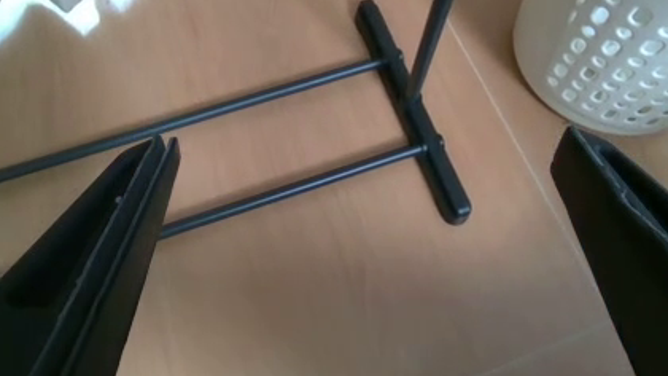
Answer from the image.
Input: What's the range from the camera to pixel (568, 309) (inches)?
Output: 28.4 inches
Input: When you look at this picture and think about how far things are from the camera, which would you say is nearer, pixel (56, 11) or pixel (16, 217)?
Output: pixel (16, 217)
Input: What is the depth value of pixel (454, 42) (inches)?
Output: 34.6 inches
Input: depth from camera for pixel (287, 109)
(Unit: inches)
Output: 32.5 inches
